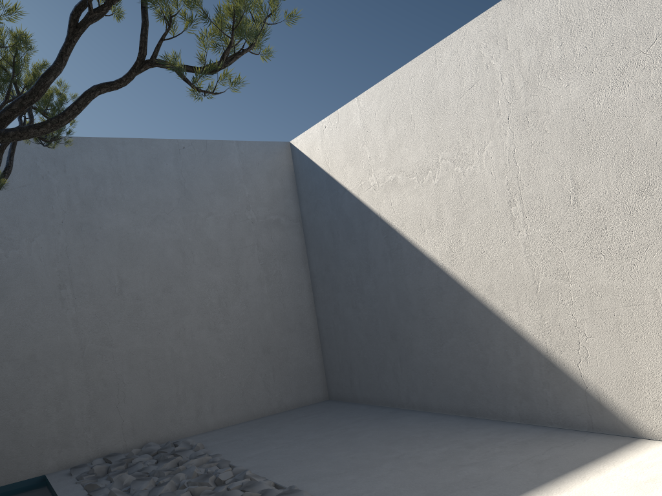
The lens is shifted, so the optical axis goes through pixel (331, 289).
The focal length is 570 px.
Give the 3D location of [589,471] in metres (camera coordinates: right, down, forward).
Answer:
(1.28, 0.90, 2.83)

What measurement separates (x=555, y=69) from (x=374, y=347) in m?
2.75

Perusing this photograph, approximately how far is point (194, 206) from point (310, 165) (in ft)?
4.05

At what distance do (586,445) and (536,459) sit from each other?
34cm

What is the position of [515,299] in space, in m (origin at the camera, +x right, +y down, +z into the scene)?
(1.23, 0.07, 3.83)

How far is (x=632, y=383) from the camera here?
322 centimetres

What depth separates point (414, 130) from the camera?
4.45m

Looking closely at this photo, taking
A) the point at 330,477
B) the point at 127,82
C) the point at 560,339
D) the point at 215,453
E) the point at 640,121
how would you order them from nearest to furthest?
1. the point at 127,82
2. the point at 640,121
3. the point at 330,477
4. the point at 560,339
5. the point at 215,453

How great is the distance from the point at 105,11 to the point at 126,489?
3.15m

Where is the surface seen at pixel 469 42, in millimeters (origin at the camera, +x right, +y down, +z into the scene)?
(941, -1682, 3898)

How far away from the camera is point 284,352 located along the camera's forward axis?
578 centimetres

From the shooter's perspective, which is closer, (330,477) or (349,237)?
(330,477)

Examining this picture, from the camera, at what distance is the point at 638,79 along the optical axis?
118 inches

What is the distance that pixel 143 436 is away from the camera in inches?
196

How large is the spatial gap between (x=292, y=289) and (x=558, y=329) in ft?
9.71

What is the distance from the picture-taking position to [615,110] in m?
3.12

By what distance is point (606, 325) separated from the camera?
3.31 meters

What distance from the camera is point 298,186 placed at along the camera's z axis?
600cm

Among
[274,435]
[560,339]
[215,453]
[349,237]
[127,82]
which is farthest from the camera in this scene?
[349,237]

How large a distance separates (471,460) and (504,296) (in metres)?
1.18

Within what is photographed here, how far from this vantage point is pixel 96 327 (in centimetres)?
486

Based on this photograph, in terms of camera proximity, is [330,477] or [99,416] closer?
[330,477]
